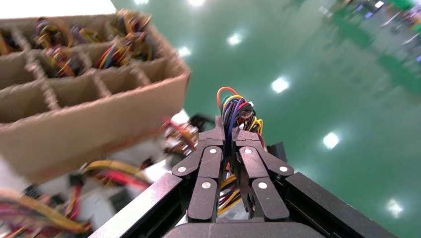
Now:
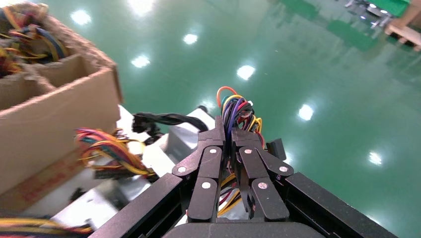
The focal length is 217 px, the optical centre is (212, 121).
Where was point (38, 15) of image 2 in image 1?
[144, 23]
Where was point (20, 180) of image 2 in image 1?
[111, 140]
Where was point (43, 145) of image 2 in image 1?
[132, 120]
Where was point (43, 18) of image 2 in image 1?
[146, 25]
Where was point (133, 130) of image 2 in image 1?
[190, 124]
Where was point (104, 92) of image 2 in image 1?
[178, 91]
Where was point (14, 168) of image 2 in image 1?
[111, 131]
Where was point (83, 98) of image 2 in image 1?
[165, 93]
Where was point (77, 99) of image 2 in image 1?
[161, 94]
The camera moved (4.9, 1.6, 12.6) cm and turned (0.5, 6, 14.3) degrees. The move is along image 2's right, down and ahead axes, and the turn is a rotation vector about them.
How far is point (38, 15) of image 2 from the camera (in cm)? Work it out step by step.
In image 1: (144, 23)
Lens distortion: small
With the camera's turn undone = (144, 23) rotated by (-0.5, -6, -14.3) degrees = (95, 44)
Disparity in x = 95 - 38 = 57 px
Pixels from centre = 95 - 212 = -117 px
Depth = (focal length * move right - pixels from centre * move ahead) / disparity = (217 * 4.9 - (-117) * 12.6) / 57 = (1063.3 - (-1474.2)) / 57 = 2537.5 / 57 = 44.5 cm
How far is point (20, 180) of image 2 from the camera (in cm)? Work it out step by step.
In image 1: (111, 140)
Lens distortion: small
With the camera's turn undone = (111, 140) rotated by (-0.5, -6, -14.3) degrees = (91, 172)
Disparity in x = 91 - 20 = 71 px
Pixels from centre = 91 - 212 = -121 px
Depth = (focal length * move right - pixels from centre * move ahead) / disparity = (217 * 4.9 - (-121) * 12.6) / 71 = (1063.3 - (-1524.6)) / 71 = 2587.9 / 71 = 36.4 cm
